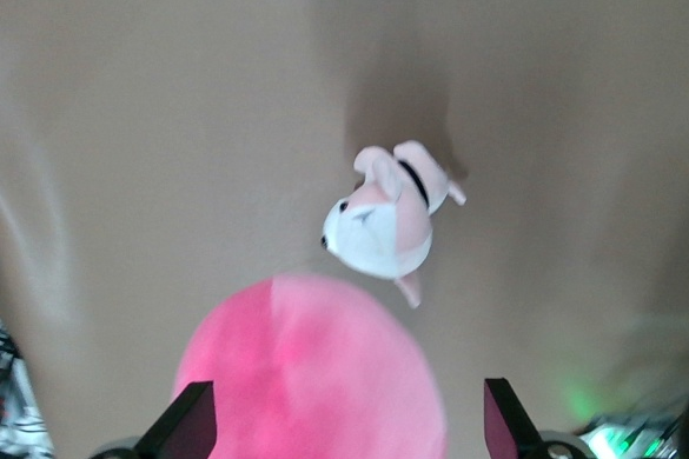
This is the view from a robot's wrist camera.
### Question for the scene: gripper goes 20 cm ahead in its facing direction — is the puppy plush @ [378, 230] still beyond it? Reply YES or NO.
YES.

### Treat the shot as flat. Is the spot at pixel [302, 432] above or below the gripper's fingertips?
The spot at pixel [302, 432] appears below the gripper's fingertips in the shot.

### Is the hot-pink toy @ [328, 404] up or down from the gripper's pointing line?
Move the gripper down.

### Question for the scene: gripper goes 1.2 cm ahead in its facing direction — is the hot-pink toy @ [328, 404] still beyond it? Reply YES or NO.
YES.

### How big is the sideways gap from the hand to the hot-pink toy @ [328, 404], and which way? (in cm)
Looks like 1 cm to the left.

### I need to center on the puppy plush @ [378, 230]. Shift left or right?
right

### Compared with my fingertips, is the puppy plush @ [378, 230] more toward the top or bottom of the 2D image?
The puppy plush @ [378, 230] is closer to the top edge than the fingertips.

